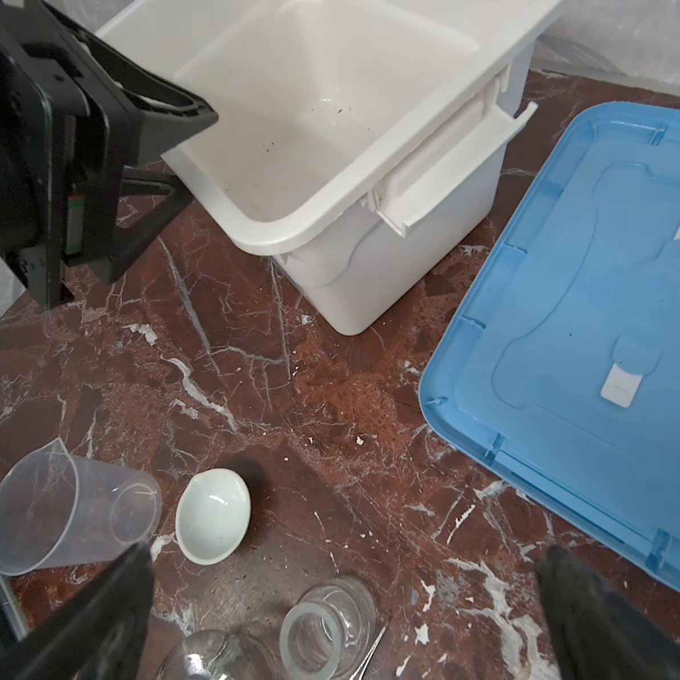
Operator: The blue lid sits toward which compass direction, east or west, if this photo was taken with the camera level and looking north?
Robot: east
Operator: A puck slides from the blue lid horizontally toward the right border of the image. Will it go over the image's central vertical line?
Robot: no
